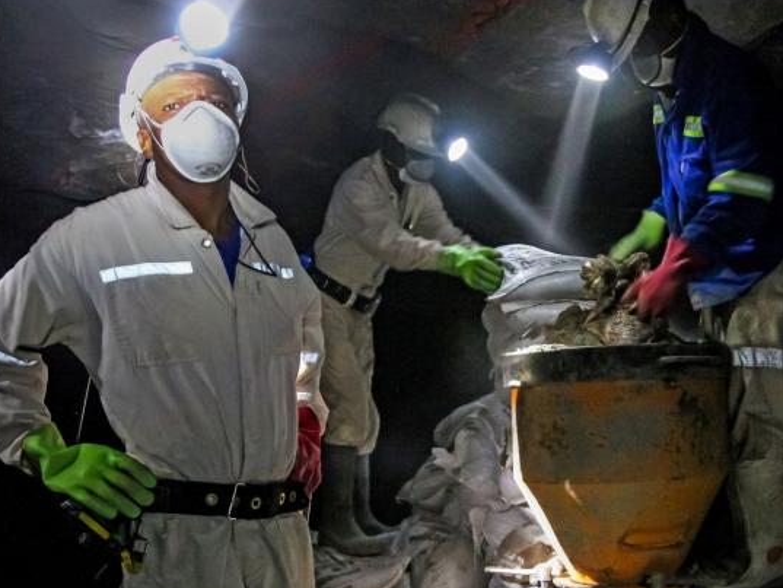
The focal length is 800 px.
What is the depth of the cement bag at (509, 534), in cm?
382.0
